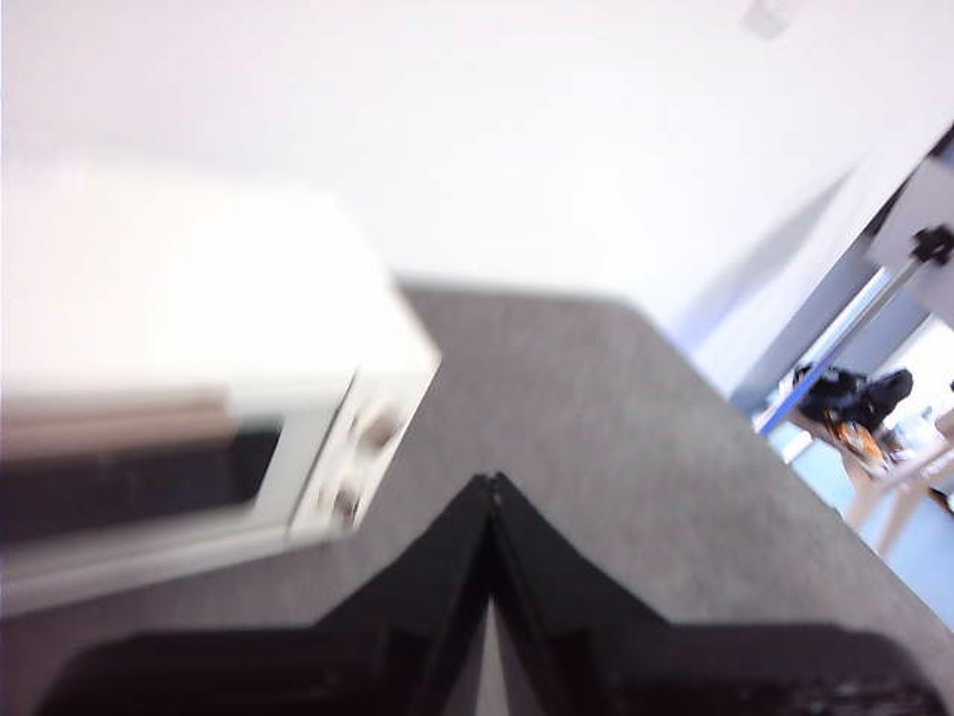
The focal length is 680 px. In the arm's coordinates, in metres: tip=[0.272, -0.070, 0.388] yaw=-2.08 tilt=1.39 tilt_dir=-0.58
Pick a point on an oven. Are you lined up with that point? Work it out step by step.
Oven: pixel (224, 404)
Where the gripper would land if it went straight down: below the picture
Gap right in the picture ≈ -0.087 m
Gap up in the picture ≈ 0.223 m
Picture right, in the arm's axes = (cos(yaw), sin(yaw)) = (cos(-2.08), sin(-2.08)) = (-0.487, -0.873)
Picture up, in the arm's axes = (-sin(yaw), cos(yaw)) = (0.873, -0.487)
Move = gap right × picture right + gap up × picture up = -0.087 × (-0.487, -0.873) + 0.223 × (0.873, -0.487) = (0.237, -0.033) m
New position = tip + move = (0.272, -0.070) + (0.237, -0.033) = (0.509, -0.103) m
Length of the move = √(0.237² + (-0.033)²) = 0.239 m
Lined up (within 0.02 m)? 0.239 ≥ 0.02, so no
